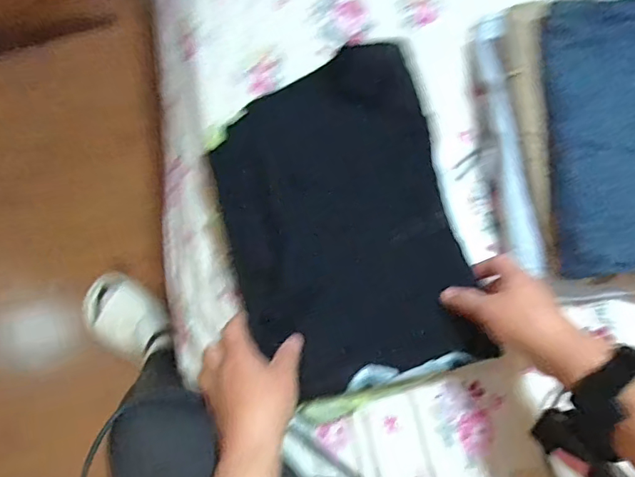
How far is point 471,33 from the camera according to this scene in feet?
1.90

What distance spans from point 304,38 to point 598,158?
0.35 metres

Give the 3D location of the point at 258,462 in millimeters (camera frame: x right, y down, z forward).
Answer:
(-40, 153, 346)

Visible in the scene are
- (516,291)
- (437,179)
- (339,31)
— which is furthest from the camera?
(339,31)

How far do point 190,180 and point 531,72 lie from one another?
0.37 metres

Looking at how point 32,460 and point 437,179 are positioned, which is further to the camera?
point 32,460

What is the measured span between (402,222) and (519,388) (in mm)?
191

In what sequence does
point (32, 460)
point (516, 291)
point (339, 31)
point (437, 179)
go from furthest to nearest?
1. point (32, 460)
2. point (339, 31)
3. point (437, 179)
4. point (516, 291)

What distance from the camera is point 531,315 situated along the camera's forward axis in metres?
0.39

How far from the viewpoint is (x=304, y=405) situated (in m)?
0.46

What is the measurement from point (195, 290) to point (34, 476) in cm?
66.9

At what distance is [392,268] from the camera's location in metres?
0.50

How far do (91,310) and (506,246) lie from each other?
650 millimetres

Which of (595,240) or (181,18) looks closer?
(595,240)

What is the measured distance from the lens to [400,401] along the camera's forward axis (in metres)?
0.49

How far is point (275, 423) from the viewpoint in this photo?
0.37m

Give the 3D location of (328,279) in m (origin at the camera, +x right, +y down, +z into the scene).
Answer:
(0.011, 0.041, 0.500)

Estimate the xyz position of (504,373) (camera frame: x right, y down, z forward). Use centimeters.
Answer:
(17.8, 12.8, 47.9)

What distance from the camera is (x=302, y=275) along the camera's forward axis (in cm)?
50.0

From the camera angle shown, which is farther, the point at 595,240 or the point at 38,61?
the point at 38,61

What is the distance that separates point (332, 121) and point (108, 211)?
67.6cm

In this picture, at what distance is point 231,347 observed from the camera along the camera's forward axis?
43.6cm

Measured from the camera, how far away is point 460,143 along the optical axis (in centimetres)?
54.2
